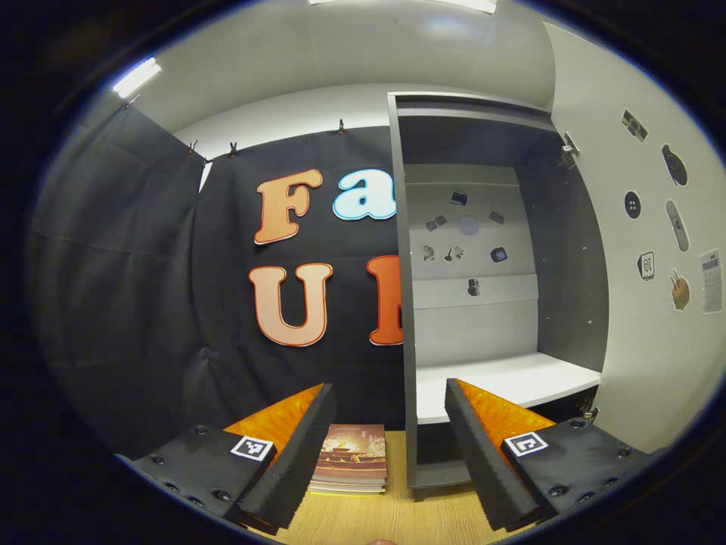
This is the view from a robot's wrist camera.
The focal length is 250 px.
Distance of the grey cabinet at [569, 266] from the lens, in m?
~0.401 m
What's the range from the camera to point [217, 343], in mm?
~787 mm
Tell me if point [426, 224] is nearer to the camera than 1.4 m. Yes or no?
yes
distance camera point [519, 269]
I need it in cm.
~57.4 cm
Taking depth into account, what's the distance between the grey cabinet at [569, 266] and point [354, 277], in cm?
~61.8 cm
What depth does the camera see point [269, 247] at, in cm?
~83.9 cm
